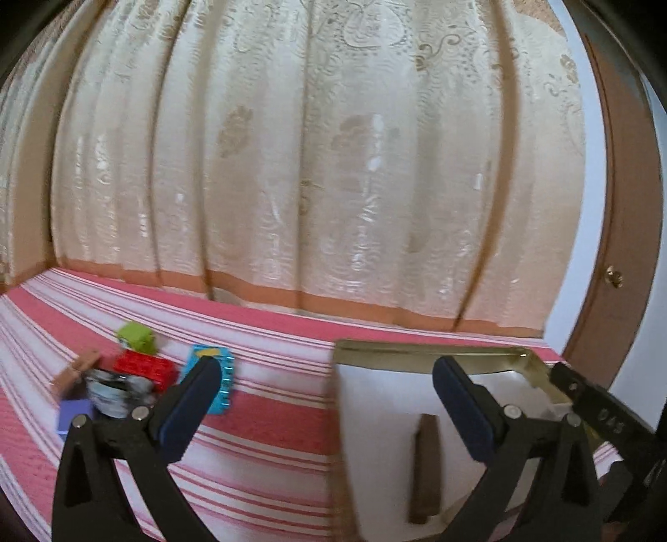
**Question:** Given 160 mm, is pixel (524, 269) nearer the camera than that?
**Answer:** no

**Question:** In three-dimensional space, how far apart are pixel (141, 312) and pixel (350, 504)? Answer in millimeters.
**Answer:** 364

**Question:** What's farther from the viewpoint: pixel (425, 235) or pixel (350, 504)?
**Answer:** pixel (425, 235)

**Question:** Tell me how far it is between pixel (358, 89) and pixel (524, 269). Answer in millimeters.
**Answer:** 397

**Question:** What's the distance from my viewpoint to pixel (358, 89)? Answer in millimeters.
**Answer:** 266

